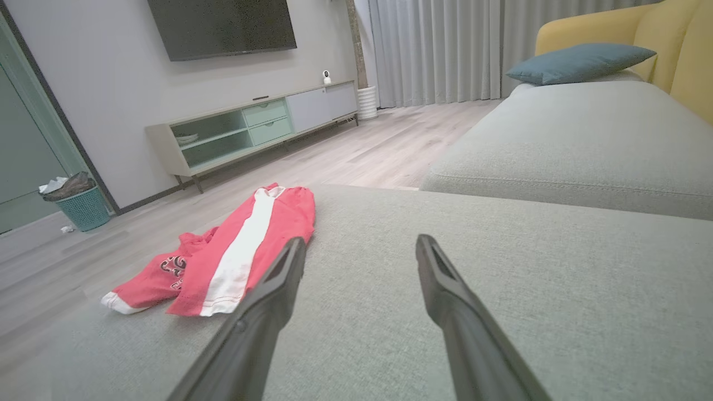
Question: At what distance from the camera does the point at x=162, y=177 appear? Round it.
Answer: 2.0 meters.

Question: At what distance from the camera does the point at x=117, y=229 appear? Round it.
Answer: 1.7 meters.

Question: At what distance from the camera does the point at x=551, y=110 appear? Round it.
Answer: 0.8 meters.

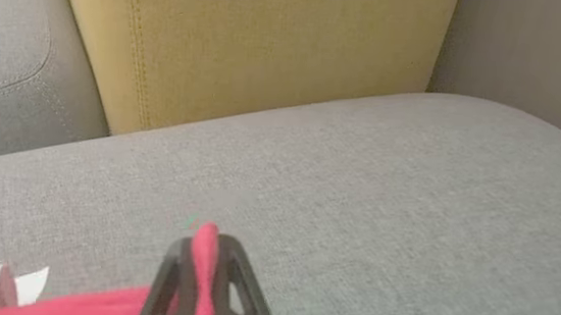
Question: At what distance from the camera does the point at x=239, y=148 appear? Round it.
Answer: 0.3 meters.

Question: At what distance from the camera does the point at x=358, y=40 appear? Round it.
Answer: 0.4 meters.

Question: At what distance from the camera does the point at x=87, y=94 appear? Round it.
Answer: 0.5 meters.

